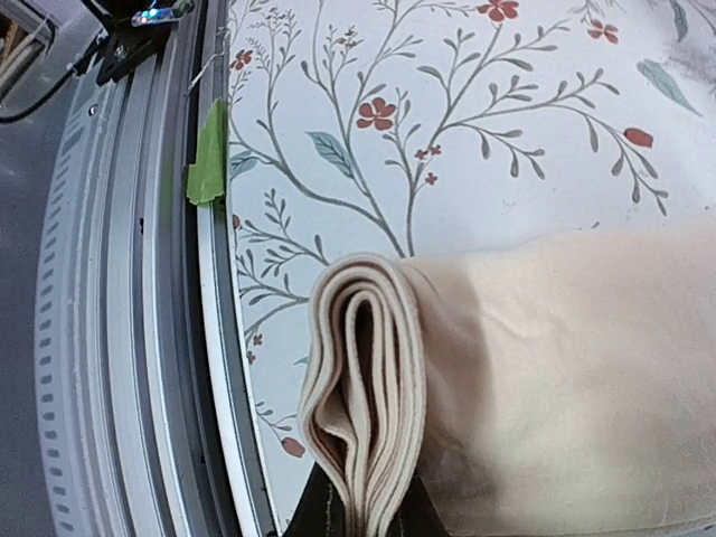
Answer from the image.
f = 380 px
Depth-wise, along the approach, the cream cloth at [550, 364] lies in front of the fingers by 0.6 cm.
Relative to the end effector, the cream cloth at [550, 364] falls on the right.
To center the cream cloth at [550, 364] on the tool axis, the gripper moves 4.7 cm right and 2.7 cm up.
